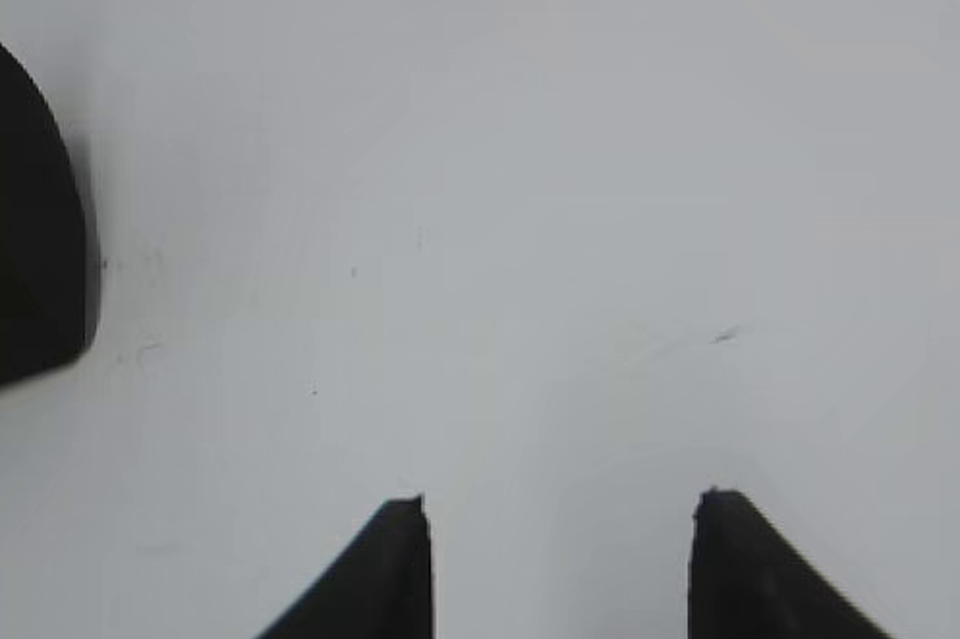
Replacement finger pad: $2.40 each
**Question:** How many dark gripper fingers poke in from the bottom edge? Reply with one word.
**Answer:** Two

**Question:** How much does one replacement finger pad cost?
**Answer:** One replacement finger pad costs $2.40.

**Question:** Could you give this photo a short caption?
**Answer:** Gripper above a scuffed pale surface

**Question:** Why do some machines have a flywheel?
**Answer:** A flywheel stores rotational energy and helps keep a machine's speed steady.

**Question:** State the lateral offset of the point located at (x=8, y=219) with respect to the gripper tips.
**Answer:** 20.4 centimeters to the left

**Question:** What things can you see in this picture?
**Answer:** There are dark gripper fingers, a black object cut off by the left edge, and a pale surface with small marks.

